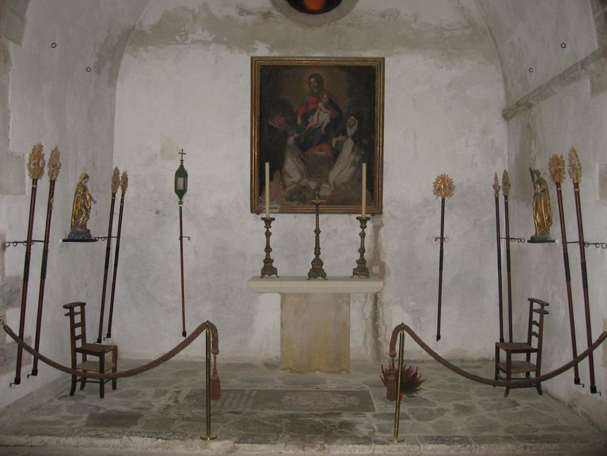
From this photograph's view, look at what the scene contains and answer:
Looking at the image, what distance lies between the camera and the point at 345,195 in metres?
6.27

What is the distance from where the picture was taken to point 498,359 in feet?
16.8

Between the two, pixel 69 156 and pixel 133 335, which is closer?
pixel 69 156

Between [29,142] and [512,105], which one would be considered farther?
[512,105]

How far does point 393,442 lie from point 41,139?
3.93m

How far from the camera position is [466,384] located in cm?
529

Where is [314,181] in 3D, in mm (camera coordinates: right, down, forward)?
(127, -550, 6291)

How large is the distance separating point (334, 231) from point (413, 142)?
140 cm

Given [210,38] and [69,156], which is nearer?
[69,156]

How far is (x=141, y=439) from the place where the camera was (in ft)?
12.9

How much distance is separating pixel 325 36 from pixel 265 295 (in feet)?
10.3

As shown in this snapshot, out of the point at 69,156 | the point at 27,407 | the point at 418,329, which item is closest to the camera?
the point at 27,407

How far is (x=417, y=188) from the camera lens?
6286 mm

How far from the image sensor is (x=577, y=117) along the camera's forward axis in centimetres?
462

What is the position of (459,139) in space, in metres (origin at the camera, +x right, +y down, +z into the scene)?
(1.83, -1.04, 6.28)

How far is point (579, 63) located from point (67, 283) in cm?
509

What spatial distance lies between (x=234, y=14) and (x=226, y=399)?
4328 millimetres

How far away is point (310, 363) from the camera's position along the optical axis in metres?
5.62

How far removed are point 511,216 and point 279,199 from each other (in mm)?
2663

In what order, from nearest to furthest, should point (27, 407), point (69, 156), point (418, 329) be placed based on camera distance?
point (27, 407) → point (69, 156) → point (418, 329)

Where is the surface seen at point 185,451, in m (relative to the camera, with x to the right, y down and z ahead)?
(-0.85, 1.61, 3.87)

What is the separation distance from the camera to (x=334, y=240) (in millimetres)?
6297

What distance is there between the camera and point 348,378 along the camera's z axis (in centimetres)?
550
